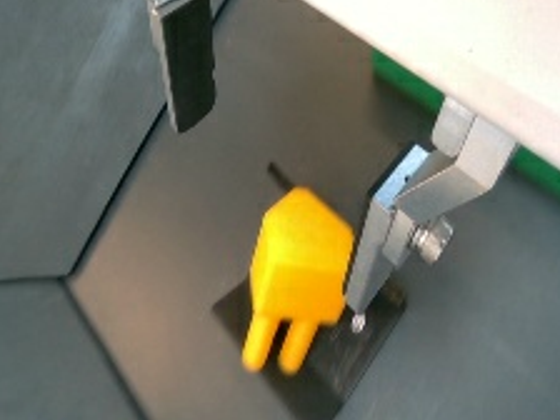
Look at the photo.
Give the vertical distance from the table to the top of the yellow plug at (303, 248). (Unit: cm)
about 11.3 cm
